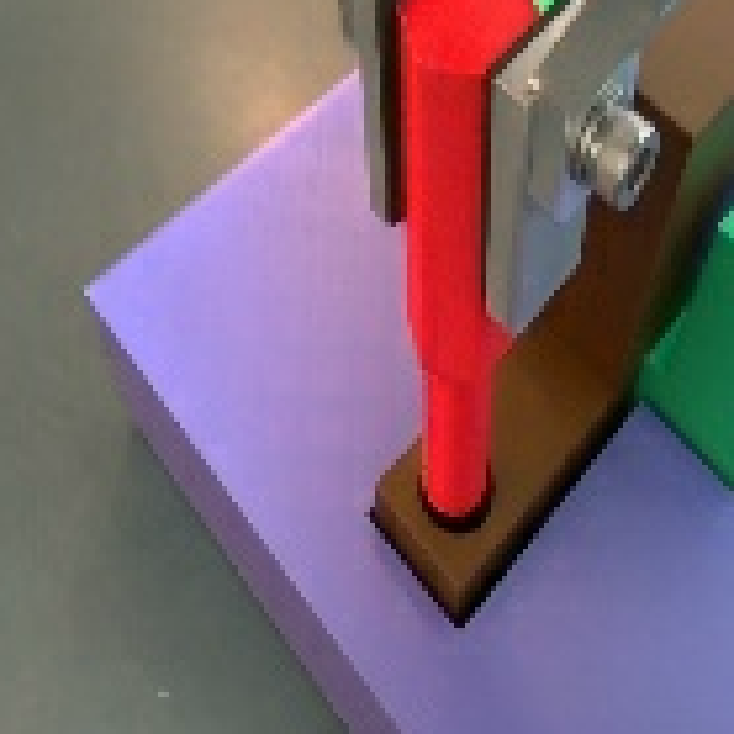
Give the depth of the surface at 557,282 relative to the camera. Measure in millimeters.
149 mm.

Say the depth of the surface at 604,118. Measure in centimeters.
11.3 cm.

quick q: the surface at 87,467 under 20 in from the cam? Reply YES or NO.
YES.

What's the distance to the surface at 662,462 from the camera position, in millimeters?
217 mm.

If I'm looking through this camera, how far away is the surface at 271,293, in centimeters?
24.5 cm.

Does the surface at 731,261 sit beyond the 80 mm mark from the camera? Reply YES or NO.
YES.

